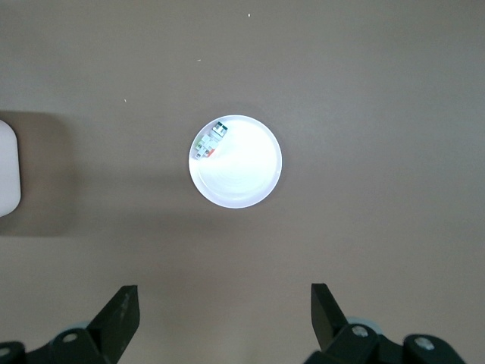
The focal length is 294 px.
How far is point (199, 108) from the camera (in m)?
0.584
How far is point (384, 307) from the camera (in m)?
0.637
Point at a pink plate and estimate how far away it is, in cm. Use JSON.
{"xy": [246, 174], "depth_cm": 59.8}
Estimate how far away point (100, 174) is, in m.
0.600
